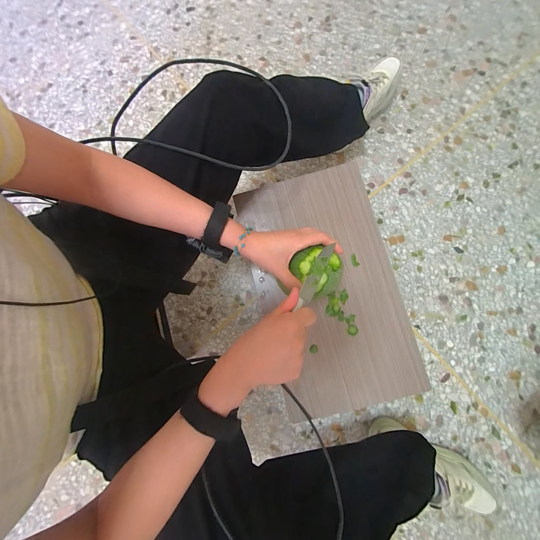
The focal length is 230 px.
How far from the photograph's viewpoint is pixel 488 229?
2.012ft

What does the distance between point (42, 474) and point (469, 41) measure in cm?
129.8

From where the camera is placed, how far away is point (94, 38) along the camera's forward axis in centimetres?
75.2

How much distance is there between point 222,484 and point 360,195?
549 mm

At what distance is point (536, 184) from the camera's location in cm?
63.5

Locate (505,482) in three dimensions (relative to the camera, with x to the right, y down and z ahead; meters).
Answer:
(0.550, 0.497, 0.535)

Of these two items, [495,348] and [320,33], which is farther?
[320,33]

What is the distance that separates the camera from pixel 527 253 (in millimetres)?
604

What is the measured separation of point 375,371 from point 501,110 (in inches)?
33.35

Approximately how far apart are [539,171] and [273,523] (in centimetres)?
102.2

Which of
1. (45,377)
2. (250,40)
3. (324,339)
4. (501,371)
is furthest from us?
(250,40)

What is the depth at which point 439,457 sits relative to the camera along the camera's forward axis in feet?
1.633

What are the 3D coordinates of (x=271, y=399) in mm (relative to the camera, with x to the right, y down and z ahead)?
(3, 327, 577)

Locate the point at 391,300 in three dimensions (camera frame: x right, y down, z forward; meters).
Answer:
(0.249, 0.062, 0.468)

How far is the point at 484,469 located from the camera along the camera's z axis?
21.31 inches

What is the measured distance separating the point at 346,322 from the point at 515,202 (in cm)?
61.6

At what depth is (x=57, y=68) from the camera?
74.9cm

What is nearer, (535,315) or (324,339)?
(324,339)

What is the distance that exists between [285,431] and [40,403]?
52.8 centimetres

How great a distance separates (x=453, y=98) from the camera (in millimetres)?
674

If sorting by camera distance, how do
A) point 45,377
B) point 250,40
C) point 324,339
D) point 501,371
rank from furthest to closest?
point 250,40
point 501,371
point 324,339
point 45,377

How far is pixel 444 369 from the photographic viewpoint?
1.869 ft

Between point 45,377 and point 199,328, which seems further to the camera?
point 199,328
